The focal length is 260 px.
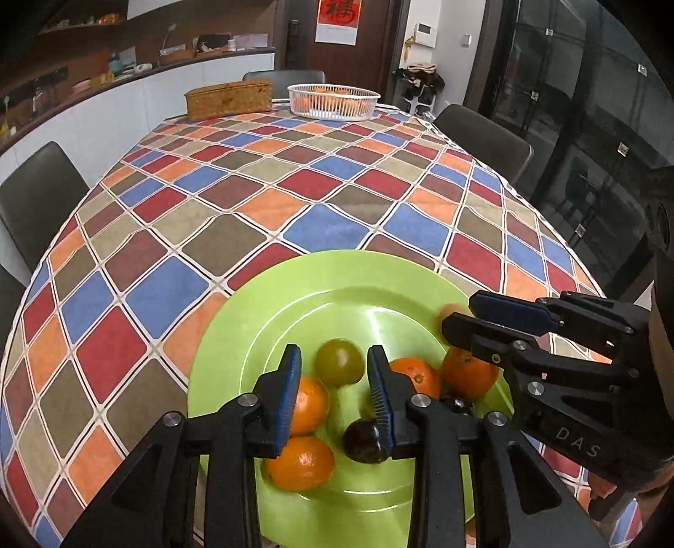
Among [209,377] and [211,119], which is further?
[211,119]

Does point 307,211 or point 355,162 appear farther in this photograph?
point 355,162

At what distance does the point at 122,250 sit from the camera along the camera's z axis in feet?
0.712

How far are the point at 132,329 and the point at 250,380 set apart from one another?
11.8cm

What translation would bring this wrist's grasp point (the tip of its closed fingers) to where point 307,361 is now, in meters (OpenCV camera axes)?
(-0.017, 0.014, 0.033)

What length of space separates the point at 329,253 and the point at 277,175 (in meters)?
0.189

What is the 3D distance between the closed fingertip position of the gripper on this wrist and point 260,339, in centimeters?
5.9

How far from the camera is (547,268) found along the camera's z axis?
27.4 centimetres

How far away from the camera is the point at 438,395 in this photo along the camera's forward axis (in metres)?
0.133

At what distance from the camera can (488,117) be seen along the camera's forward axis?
1.245 meters

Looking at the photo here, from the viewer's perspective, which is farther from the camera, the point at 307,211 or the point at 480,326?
the point at 307,211

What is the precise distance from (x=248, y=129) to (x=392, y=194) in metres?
0.385

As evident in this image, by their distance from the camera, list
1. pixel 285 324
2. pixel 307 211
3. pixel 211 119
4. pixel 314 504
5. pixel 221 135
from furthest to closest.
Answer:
pixel 211 119, pixel 221 135, pixel 307 211, pixel 285 324, pixel 314 504

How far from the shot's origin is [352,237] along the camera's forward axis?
254 millimetres

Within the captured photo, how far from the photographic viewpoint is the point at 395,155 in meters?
0.428

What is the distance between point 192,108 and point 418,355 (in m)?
0.793

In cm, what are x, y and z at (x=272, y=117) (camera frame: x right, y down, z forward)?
(-16.0, -43.8, 55.5)

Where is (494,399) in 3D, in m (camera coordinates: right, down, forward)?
(0.110, 0.078, 0.142)

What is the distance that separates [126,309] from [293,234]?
177 millimetres

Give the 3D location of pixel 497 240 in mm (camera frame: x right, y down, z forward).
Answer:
(216, -62, 291)

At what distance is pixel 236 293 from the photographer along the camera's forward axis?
0.566 feet

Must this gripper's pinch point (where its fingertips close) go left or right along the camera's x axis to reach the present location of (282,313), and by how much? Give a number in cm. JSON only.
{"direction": "left", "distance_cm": 3.6}

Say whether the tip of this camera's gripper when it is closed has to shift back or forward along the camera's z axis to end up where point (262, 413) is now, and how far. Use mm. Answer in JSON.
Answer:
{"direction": "back", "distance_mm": 55}

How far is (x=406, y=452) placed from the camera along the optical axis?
0.208 feet

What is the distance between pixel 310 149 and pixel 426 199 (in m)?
0.219

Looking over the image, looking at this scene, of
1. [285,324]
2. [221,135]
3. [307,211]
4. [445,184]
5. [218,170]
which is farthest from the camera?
[221,135]

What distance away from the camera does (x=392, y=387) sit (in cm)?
8.6
